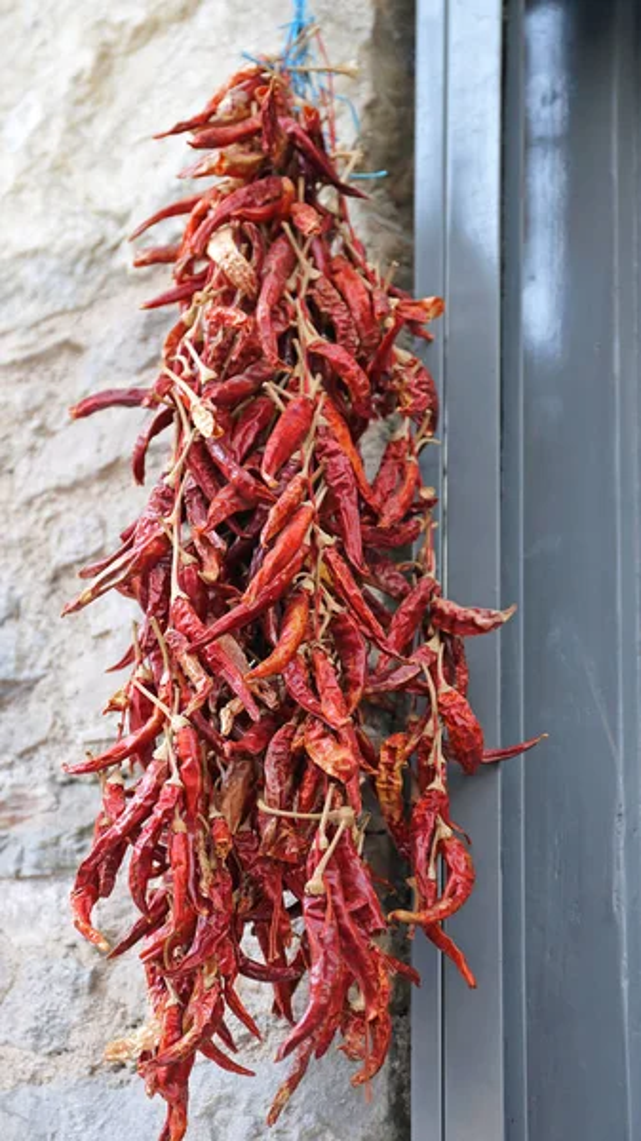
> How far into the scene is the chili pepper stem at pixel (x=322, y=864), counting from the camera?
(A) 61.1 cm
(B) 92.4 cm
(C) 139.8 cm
(B)
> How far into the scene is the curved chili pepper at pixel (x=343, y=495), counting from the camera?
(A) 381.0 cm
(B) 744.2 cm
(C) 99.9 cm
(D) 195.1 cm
(C)
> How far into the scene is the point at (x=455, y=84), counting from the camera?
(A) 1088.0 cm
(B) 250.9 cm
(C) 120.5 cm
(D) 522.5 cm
(C)
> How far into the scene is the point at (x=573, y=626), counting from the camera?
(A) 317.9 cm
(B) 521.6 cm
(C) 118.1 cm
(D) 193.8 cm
(C)
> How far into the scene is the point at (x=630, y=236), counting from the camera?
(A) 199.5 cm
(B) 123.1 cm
(B)
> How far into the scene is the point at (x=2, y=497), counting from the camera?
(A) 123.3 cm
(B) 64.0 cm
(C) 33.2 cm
(A)
